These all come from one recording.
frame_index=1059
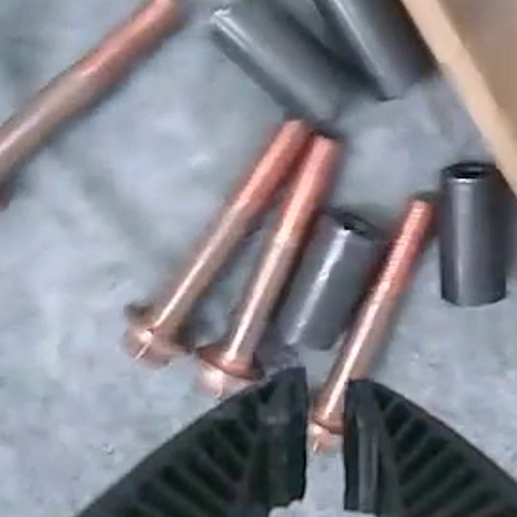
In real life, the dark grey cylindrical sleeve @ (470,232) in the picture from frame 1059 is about 3.9 centimetres long.
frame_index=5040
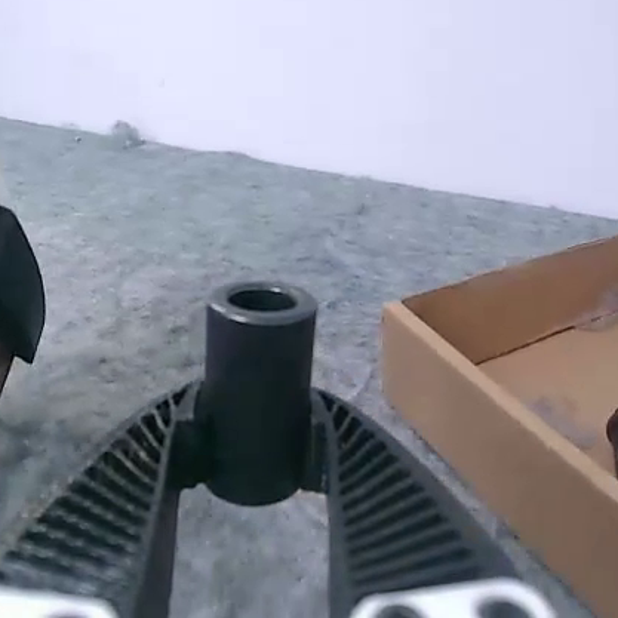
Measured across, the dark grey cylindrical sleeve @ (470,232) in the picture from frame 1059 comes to 2.1 centimetres.
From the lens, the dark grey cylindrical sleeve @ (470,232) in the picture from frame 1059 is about 22.7 centimetres away.
